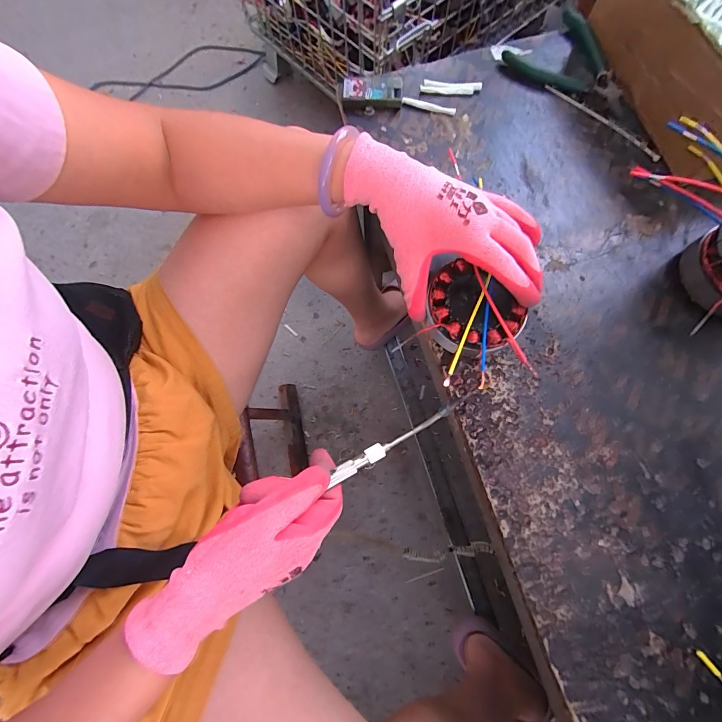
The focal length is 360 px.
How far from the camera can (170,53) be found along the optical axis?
1266mm

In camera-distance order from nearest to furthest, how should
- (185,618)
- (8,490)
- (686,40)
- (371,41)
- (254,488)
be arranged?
(8,490)
(185,618)
(254,488)
(686,40)
(371,41)

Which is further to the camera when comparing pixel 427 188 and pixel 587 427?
pixel 587 427

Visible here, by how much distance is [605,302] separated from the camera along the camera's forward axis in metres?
0.348

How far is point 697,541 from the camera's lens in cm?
29.1

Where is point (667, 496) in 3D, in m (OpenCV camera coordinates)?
(0.257, 0.114, 0.300)

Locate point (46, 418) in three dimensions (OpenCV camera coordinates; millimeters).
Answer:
(-167, 31, 190)

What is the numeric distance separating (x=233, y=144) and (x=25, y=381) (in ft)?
0.745

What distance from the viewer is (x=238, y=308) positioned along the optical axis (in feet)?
1.277

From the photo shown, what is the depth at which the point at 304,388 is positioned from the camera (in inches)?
35.45

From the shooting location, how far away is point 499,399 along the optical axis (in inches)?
12.76

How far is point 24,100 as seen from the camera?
204 mm

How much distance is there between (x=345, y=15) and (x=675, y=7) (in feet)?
2.477

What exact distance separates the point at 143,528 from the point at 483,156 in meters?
0.492

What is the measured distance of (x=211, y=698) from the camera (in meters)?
0.290

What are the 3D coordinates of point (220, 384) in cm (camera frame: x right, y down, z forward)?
(-16.2, 2.7, 41.2)

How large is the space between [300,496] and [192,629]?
0.094 metres

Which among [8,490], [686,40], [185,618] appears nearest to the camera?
[8,490]

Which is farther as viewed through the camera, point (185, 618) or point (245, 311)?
point (245, 311)

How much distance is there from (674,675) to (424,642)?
23.52 inches

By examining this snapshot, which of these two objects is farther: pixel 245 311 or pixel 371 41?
pixel 371 41

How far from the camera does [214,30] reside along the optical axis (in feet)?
4.150

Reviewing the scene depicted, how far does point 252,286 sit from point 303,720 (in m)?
0.391
